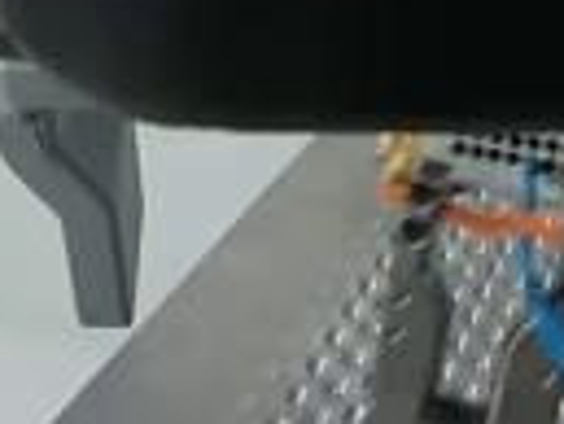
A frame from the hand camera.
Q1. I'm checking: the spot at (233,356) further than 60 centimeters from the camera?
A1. No.

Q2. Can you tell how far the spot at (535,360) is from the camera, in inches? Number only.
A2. 9

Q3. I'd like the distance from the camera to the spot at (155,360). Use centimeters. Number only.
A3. 45

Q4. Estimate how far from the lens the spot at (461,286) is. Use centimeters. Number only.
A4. 51

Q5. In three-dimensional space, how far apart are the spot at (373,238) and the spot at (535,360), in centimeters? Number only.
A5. 32

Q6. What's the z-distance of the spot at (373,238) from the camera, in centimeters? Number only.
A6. 54

